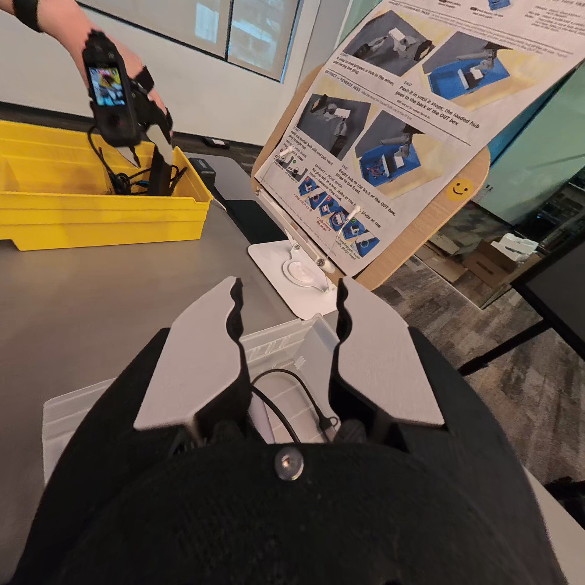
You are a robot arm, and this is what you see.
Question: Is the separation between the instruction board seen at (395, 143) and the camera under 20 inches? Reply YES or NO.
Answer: YES.

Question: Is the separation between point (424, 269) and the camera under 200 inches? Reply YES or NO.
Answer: YES.

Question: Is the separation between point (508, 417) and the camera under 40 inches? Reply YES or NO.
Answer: NO.

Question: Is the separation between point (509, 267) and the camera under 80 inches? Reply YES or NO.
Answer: NO.

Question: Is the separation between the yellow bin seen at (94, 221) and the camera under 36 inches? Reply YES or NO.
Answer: YES.

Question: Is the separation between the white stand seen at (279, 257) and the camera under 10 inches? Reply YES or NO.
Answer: NO.

